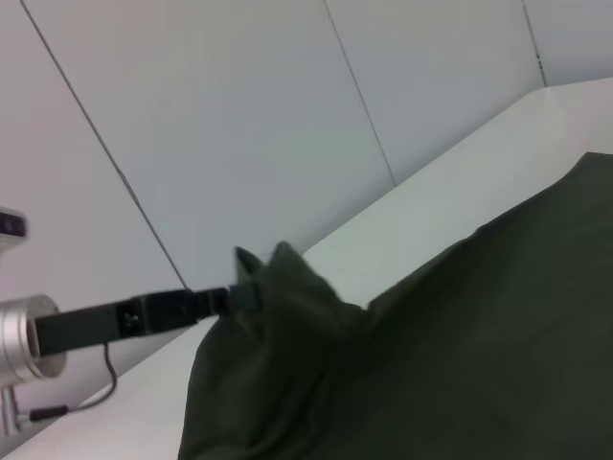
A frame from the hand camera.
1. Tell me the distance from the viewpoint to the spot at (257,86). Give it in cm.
approx. 82 cm
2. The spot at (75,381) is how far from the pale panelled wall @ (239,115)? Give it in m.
approx. 0.41 m
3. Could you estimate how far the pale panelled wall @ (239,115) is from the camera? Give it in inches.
approx. 32 in
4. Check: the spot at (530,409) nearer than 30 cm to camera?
no
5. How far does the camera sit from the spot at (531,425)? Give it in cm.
approx. 39 cm
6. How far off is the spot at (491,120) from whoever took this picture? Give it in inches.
approx. 41 in
